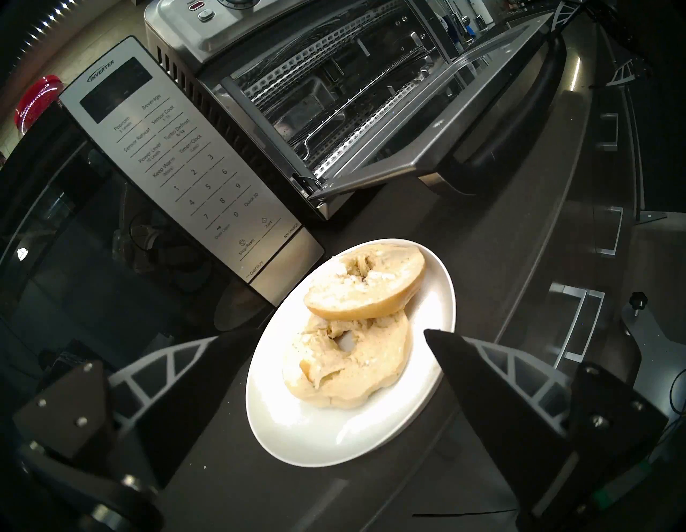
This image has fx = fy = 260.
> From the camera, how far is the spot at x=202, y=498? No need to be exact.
Approx. 17 centimetres.
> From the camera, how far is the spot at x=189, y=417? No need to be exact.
Approx. 7 centimetres.
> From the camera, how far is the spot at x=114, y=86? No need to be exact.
Approx. 17 centimetres.
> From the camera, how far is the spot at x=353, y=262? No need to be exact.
Approx. 21 centimetres.
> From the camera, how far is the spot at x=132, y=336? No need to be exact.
Approx. 21 centimetres.
